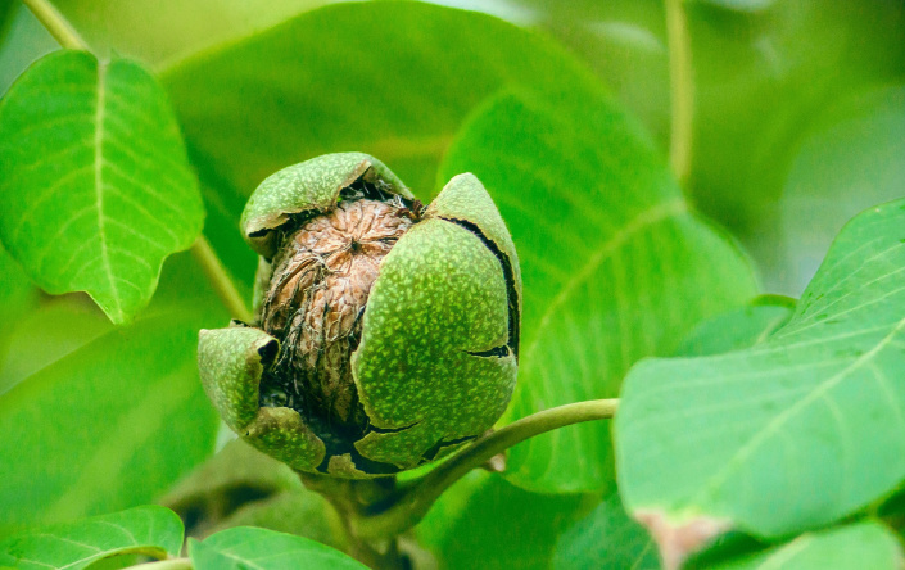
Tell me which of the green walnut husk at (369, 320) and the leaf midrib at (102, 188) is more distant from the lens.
The leaf midrib is farther.

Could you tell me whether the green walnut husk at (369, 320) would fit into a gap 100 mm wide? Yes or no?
Yes

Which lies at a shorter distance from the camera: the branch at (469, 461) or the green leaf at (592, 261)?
The branch sits closer.

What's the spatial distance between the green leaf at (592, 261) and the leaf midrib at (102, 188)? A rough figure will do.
0.09 m

